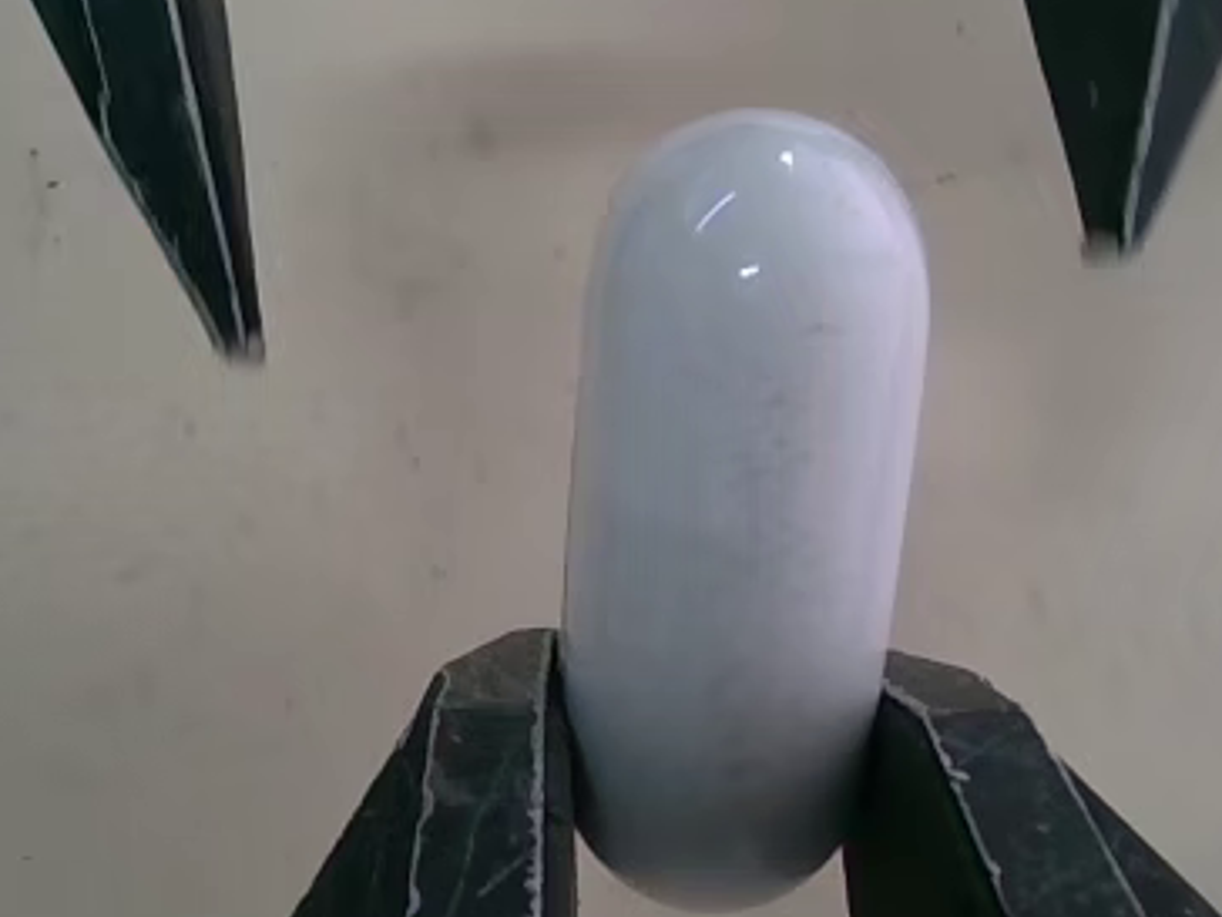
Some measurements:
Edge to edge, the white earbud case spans 21 millimeters.
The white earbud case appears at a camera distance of 76 millimeters.
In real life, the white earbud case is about 50 millimeters long.
